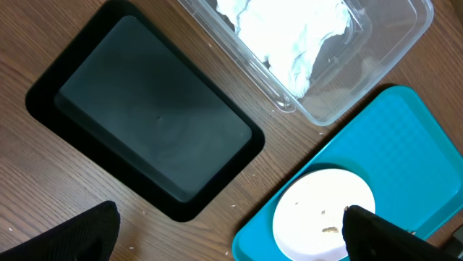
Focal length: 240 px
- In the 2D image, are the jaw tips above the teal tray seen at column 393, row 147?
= no
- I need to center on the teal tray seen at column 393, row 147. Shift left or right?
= right
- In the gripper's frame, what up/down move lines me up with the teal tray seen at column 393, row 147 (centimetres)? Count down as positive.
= 13.6
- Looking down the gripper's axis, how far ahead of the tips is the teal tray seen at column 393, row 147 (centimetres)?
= 29.0
